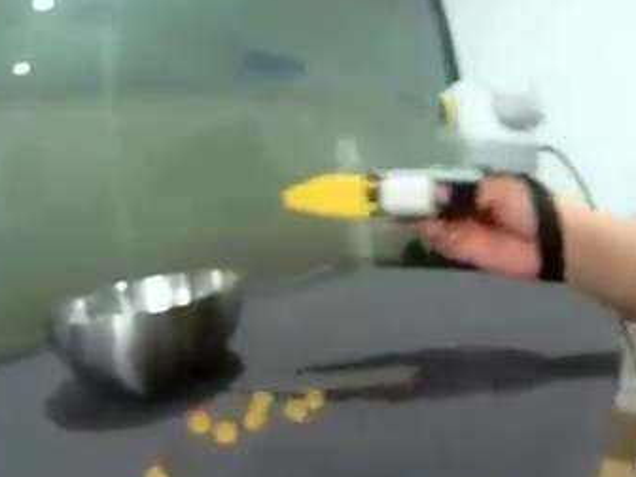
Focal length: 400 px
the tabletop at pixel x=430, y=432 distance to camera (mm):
228
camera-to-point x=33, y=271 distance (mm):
576
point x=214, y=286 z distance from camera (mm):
426
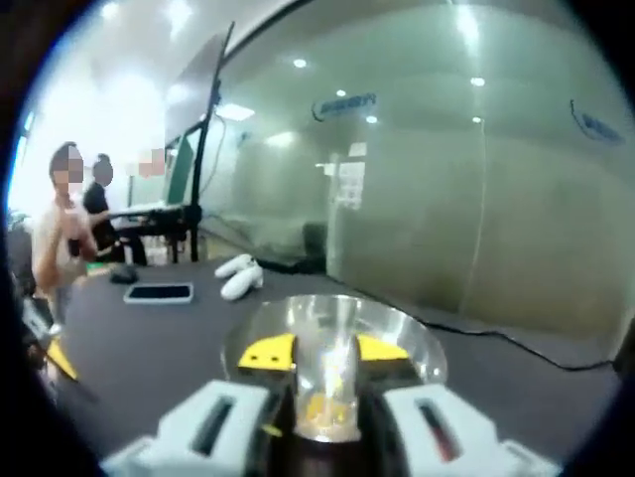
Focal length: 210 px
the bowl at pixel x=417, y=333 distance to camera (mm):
187
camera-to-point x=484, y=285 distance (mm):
379
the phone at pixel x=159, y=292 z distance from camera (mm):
338
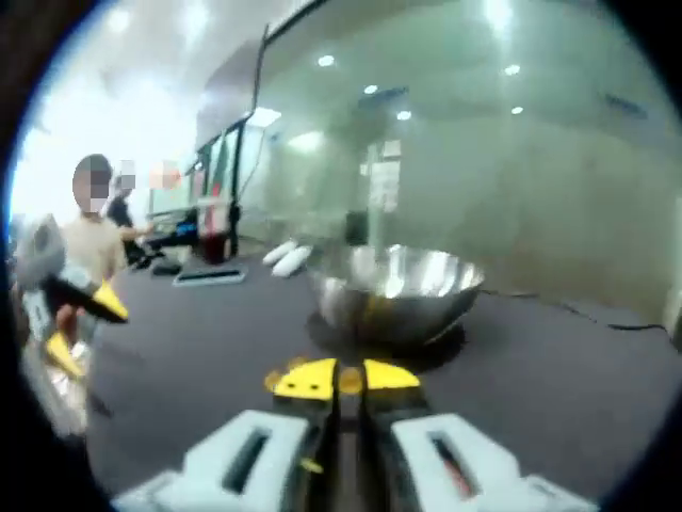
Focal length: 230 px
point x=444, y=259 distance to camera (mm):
294
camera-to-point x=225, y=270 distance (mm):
485
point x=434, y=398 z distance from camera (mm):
156
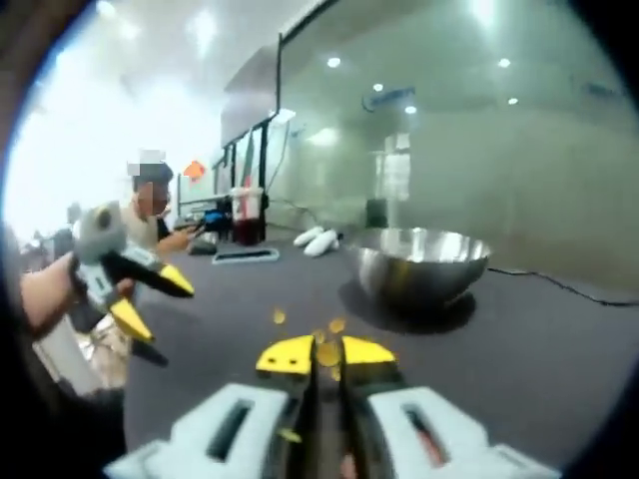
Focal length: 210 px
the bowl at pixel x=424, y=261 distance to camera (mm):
169
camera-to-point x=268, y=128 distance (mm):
862
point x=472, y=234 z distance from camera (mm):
510
